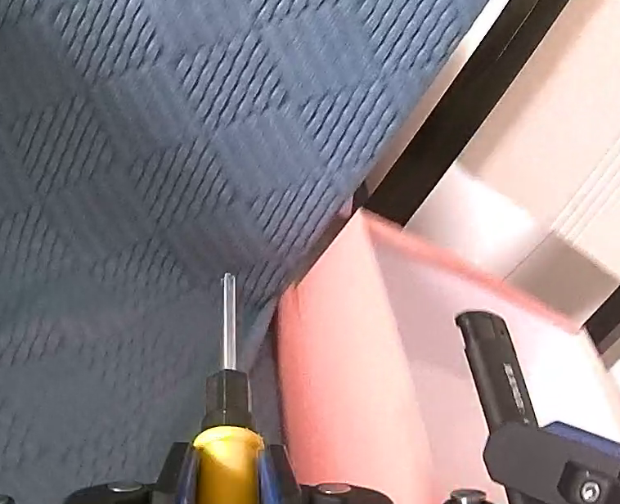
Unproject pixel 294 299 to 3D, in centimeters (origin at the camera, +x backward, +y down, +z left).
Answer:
(-50.0, 3.9, 1.2)

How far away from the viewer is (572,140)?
0.481m

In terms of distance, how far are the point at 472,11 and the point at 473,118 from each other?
0.085 metres

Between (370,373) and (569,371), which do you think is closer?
(370,373)

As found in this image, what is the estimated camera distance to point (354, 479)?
34.8 cm

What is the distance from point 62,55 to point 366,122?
216 mm

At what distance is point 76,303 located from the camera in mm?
402

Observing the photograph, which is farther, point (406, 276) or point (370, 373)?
point (406, 276)

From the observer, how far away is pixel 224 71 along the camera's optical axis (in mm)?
401

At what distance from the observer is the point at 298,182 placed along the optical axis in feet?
1.495

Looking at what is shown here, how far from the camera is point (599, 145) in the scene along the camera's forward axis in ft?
1.602

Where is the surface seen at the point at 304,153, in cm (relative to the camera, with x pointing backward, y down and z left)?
(-44.3, -7.2, 0.3)

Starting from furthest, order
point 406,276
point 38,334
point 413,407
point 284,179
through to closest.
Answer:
1. point 406,276
2. point 284,179
3. point 38,334
4. point 413,407

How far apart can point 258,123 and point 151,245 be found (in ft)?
0.409

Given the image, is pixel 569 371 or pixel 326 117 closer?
pixel 326 117

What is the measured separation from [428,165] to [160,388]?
26.1cm

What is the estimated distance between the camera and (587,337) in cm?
58.8

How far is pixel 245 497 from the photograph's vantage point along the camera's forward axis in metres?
0.128

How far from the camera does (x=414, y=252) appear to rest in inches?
19.41

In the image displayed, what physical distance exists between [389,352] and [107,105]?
0.249 meters

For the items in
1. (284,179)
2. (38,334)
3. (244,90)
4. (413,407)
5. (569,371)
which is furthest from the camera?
(569,371)

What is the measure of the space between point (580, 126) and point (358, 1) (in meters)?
0.220

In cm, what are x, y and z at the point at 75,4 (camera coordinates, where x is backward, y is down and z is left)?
(-35.6, -16.6, 14.7)
